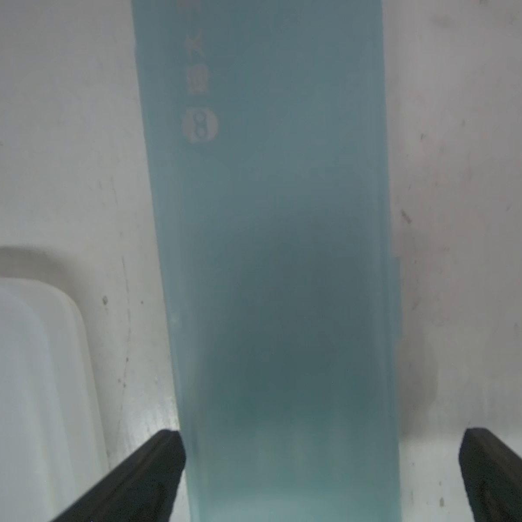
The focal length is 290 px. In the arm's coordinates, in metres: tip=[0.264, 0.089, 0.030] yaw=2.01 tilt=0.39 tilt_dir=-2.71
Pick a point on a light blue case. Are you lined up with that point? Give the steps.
Light blue case: pixel (261, 77)
Where the gripper would land: (308, 409)
Offset right in the image ≈ -0.017 m
Offset up in the image ≈ 0.110 m
Image right, in the arm's axes = (cos(yaw), sin(yaw)) = (cos(2.01), sin(2.01)) = (-0.425, 0.905)
Image up, in the arm's axes = (-sin(yaw), cos(yaw)) = (-0.905, -0.425)
Move = offset right × image right + offset up × image up = -0.017 × (-0.425, 0.905) + 0.110 × (-0.905, -0.425) = (-0.092, -0.062) m
New position = tip + move = (0.264, 0.089) + (-0.092, -0.062) = (0.172, 0.027) m
Length of the move = √((-0.092)² + (-0.062)²) = 0.111 m
Lined up (within 0.02 m)? 0.111 ≥ 0.02, so no
